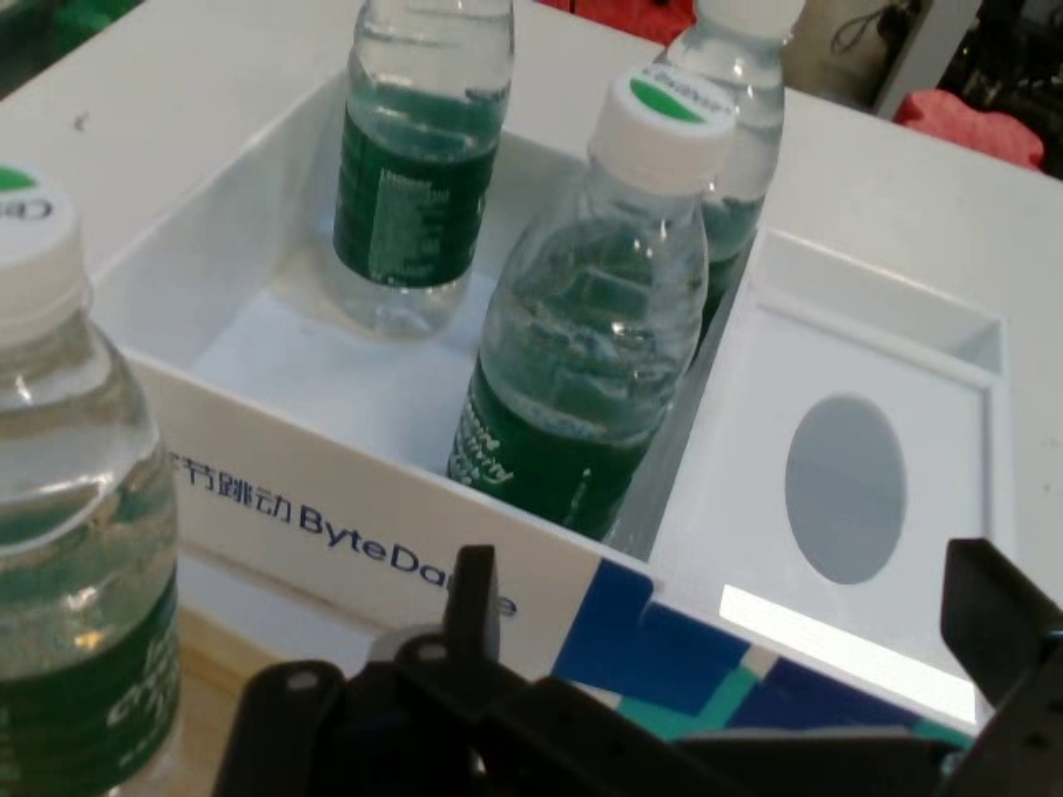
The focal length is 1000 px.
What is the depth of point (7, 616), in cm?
19.0
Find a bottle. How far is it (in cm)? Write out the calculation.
Pixel: (592, 322)
Edges: (513, 252), (697, 330)
Apparent size = √((697 − 513)² + (330 − 252)²) = 200 px
Physical size ≈ 5.5 cm
Distance from the camera = focal length × physical size / apparent size = 1000 × 5.5 / 200 = 27.5 cm
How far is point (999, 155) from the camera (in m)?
0.795
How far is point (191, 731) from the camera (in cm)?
30.4
